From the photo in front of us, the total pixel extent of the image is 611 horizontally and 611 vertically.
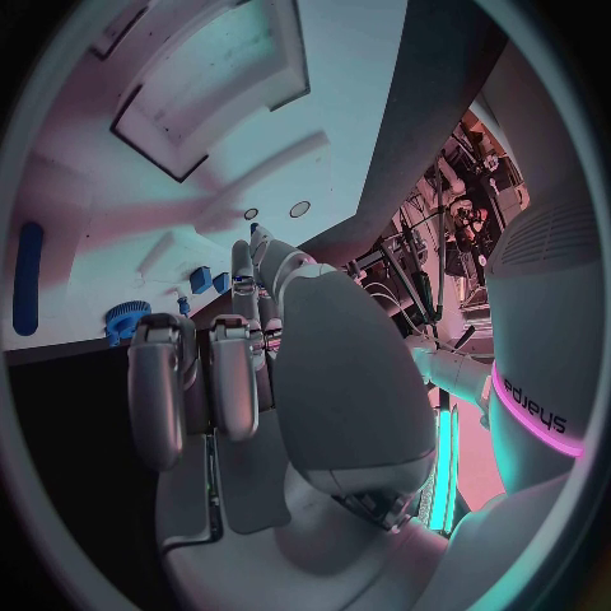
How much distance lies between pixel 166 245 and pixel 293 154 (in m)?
0.111

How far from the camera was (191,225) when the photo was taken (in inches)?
4.33

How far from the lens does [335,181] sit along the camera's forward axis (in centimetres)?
15.0

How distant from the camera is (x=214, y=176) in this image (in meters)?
0.086

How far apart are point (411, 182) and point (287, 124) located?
250 mm

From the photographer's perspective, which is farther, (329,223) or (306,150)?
(329,223)

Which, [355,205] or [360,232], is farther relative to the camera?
[360,232]

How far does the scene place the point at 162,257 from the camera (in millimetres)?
116

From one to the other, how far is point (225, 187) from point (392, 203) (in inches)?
11.69

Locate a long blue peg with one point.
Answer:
[29, 279]

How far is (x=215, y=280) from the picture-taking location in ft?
0.654

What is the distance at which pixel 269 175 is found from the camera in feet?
0.343

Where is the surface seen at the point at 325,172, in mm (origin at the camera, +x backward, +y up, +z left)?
(-131, 91, -20)

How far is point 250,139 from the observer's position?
2.98 inches

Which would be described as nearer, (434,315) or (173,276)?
(173,276)

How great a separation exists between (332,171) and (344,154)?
17 millimetres

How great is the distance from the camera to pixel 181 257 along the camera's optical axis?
0.431ft

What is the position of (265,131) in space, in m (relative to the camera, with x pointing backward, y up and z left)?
(-0.076, 0.077, 0.020)
